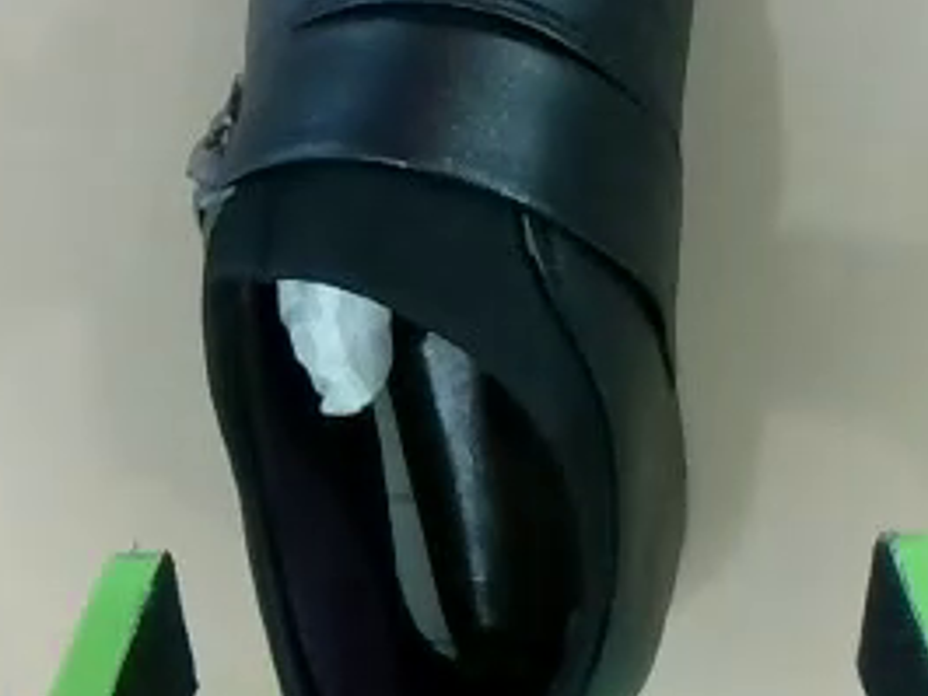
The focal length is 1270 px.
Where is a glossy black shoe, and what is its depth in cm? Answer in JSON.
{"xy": [442, 152], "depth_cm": 16.9}
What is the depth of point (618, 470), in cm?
17.9
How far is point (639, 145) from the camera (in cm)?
18.8
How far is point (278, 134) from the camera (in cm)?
17.8
